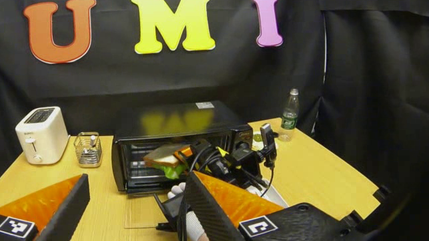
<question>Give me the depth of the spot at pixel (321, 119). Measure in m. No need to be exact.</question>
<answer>Close to 1.08 m.</answer>
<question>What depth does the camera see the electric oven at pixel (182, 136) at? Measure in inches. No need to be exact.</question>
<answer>It's 17 in away.</answer>
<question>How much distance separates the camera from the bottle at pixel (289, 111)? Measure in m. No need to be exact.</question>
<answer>It's about 0.72 m away.</answer>
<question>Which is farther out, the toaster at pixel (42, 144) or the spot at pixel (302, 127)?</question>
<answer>Probably the spot at pixel (302, 127).</answer>
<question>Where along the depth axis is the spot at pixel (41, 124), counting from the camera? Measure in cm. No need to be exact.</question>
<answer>Its depth is about 44 cm.</answer>
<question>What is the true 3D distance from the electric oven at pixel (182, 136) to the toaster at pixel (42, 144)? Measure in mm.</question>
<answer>roughly 409 mm</answer>
